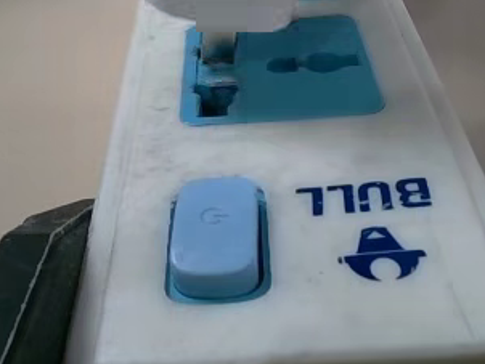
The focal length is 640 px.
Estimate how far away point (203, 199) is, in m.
0.08
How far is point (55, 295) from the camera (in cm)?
6.9
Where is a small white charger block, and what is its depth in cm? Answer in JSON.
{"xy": [399, 329], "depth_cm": 6.6}
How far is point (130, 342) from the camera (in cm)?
6.6
